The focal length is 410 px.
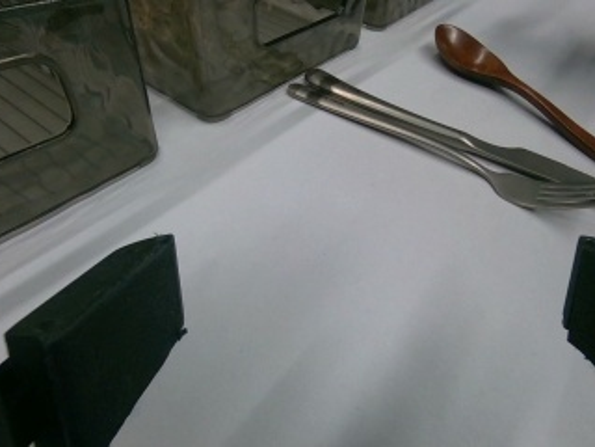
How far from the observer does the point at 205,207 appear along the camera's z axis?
0.186m

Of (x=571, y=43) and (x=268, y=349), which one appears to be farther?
(x=571, y=43)

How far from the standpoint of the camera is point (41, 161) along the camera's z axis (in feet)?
0.531

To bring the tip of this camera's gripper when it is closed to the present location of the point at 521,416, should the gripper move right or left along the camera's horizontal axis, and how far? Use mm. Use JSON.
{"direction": "right", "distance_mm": 56}

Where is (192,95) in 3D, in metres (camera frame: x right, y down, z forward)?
(-0.055, -0.068, 0.220)

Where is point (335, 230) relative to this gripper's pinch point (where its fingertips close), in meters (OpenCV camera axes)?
(-0.003, -0.005, 0.069)

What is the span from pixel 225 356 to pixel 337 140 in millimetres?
132

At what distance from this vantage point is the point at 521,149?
222 millimetres

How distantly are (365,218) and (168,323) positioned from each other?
121 mm

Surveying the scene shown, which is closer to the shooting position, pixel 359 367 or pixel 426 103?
pixel 359 367

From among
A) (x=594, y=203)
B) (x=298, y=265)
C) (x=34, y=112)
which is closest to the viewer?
(x=298, y=265)

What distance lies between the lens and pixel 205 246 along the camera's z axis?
17.1 cm

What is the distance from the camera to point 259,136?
0.222 meters

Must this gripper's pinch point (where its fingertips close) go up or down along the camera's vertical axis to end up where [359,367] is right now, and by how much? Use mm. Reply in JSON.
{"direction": "down", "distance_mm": 43}

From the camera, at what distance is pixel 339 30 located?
0.888ft

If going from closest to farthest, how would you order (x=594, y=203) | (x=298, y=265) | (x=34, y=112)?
(x=298, y=265), (x=594, y=203), (x=34, y=112)

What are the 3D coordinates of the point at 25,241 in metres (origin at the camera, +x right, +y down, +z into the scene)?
(-0.106, 0.007, 0.169)

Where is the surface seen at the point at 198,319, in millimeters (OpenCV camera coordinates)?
(-36, 35, 150)

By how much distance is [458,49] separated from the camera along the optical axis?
279mm

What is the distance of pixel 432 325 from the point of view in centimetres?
15.2

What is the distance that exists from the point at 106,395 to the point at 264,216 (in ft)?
0.403

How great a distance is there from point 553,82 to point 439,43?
94 millimetres

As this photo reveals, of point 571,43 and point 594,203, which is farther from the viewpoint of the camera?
point 571,43

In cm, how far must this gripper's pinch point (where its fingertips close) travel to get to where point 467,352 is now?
6.8

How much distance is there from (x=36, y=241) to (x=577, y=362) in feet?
0.709

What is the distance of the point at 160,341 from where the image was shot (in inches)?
3.15

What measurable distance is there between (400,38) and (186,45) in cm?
19.2
